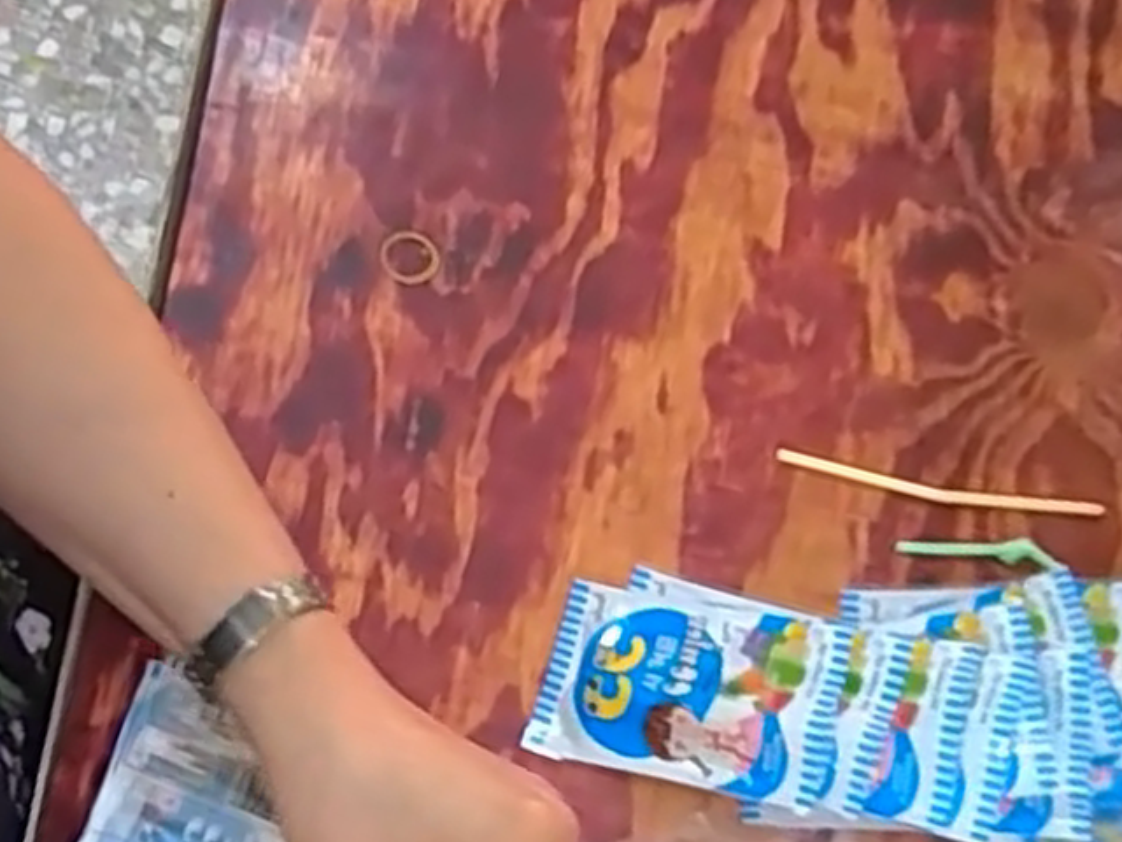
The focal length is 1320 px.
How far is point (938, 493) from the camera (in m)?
0.508
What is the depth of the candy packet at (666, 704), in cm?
46.5
